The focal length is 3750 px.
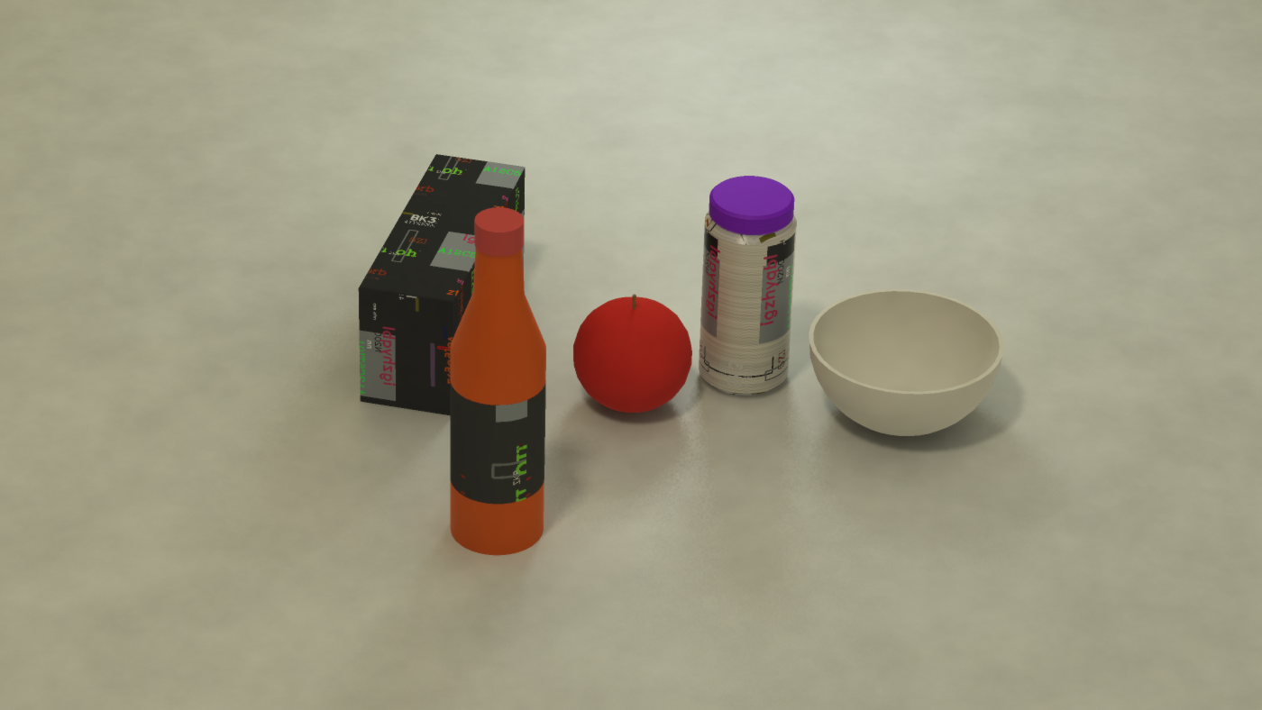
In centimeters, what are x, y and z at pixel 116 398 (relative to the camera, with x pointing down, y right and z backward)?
(2.9, -34.7, -252.8)

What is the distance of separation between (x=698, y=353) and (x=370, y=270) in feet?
0.807

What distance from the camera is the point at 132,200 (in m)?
2.748

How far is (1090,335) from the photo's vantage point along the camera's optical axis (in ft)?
8.615

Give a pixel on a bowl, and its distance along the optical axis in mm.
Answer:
(904, 359), 2569 mm

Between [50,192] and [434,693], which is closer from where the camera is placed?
[434,693]

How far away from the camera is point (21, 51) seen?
2.935 metres

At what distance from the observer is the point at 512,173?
2613mm

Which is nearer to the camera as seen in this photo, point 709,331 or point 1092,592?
point 1092,592

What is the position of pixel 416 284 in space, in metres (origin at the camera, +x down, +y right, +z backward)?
(-0.047, -0.142, -2.487)

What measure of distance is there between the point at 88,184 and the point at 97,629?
54.6cm

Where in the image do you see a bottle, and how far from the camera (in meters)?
[498, 399], 2.323 meters

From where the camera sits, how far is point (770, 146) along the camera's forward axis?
2839mm

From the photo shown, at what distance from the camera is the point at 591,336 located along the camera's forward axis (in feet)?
8.188

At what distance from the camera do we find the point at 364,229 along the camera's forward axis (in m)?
2.722

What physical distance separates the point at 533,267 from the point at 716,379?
0.205 metres

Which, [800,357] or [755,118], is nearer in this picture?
[800,357]

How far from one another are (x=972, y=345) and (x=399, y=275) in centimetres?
39.2

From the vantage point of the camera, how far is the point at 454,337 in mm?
2333
